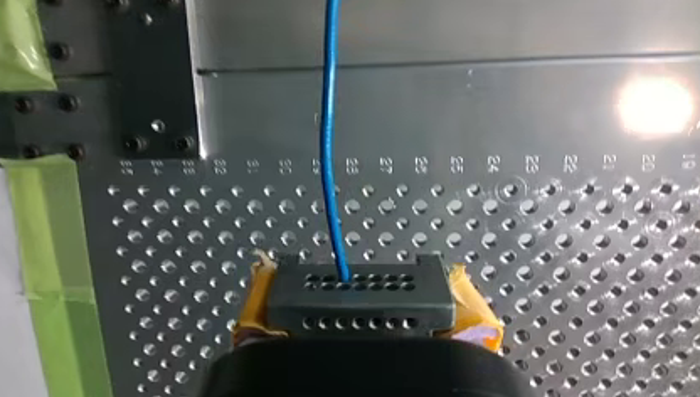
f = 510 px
viewer distance to the point at (440, 98):
11 inches
point-to-point distance the point at (384, 142)–the table located at (581, 275):
5 inches
estimated depth of the table located at (581, 275):
11 inches
the point at (618, 44) range from camera:
10 inches
the point at (253, 192) vs the point at (532, 14) nearer:
the point at (532, 14)
camera-to-point at (473, 227) distance:
12 inches
measured depth of the point at (310, 68):
11 inches
